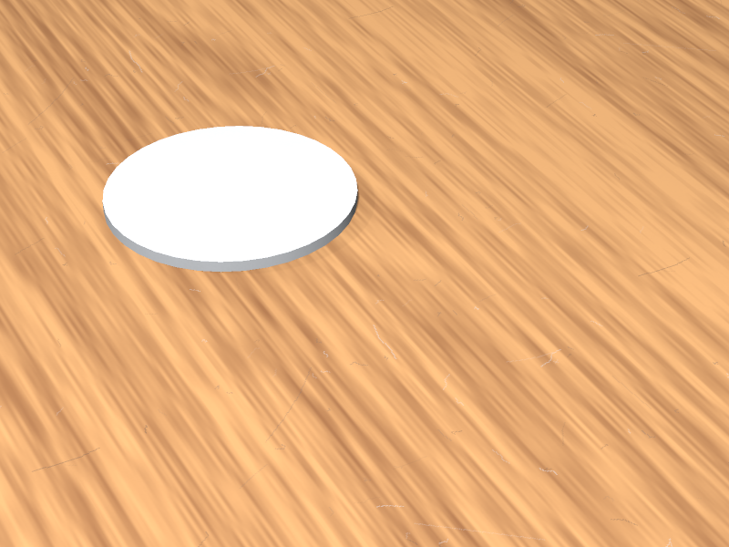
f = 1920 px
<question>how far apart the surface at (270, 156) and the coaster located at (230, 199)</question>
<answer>About 31 millimeters.</answer>
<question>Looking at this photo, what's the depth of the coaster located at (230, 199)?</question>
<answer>About 670 millimeters.</answer>
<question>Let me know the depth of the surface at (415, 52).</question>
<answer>About 766 millimeters.</answer>
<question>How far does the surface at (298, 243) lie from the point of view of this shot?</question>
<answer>About 646 millimeters.</answer>
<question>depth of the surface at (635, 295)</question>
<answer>About 627 millimeters.</answer>
